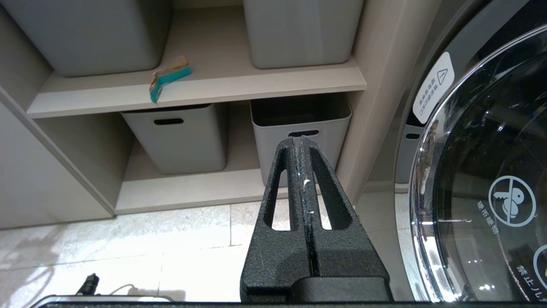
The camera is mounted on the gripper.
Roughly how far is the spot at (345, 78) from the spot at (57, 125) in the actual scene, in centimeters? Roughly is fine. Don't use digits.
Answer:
sixty-eight centimetres
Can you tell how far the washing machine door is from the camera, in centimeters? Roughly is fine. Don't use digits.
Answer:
thirty-one centimetres
